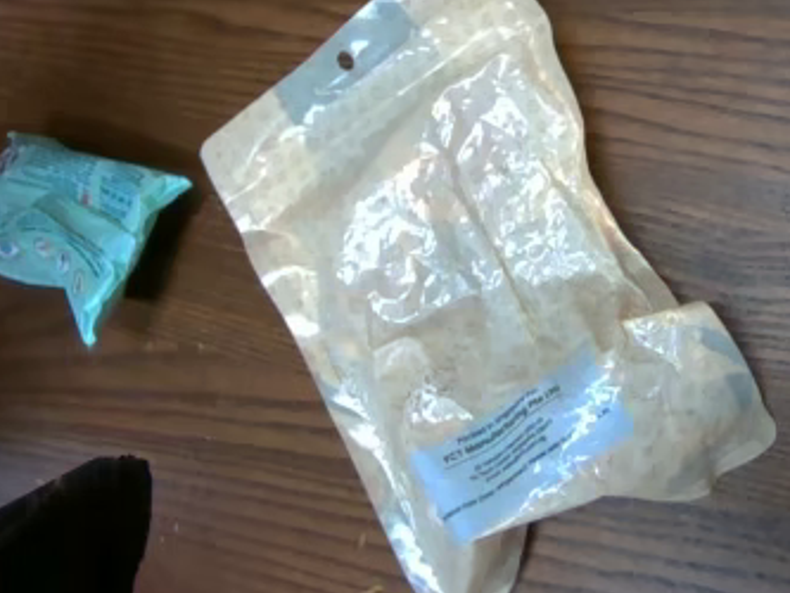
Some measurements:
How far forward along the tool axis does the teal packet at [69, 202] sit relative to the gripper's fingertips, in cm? 25.6 centimeters
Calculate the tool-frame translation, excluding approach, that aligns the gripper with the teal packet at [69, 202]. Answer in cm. 20.9 centimeters left and 7.0 centimeters down
